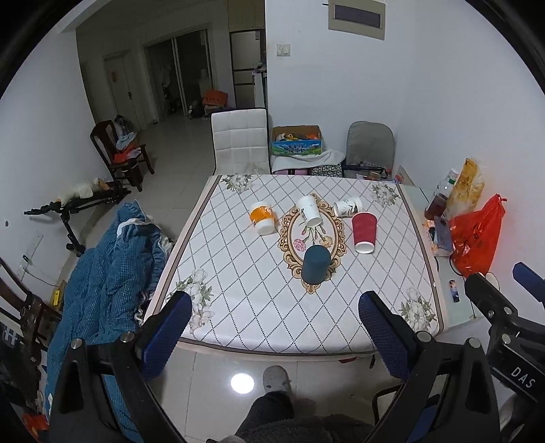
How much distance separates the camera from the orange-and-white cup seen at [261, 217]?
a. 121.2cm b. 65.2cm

b

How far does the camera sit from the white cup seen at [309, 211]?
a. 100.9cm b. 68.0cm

b

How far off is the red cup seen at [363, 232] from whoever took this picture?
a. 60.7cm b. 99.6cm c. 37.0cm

a

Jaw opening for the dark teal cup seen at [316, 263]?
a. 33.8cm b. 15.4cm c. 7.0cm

c

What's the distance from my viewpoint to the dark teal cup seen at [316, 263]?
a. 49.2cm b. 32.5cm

a

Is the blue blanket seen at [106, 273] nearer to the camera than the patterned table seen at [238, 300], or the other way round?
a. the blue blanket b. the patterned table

b

